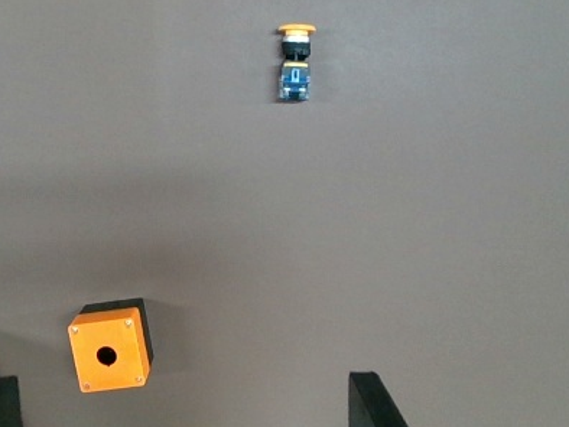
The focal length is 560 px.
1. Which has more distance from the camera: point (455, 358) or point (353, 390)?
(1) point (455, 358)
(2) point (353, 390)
(1)
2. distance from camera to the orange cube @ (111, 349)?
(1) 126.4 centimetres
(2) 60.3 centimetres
(2)
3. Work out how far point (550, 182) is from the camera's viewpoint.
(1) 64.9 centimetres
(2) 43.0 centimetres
(1)
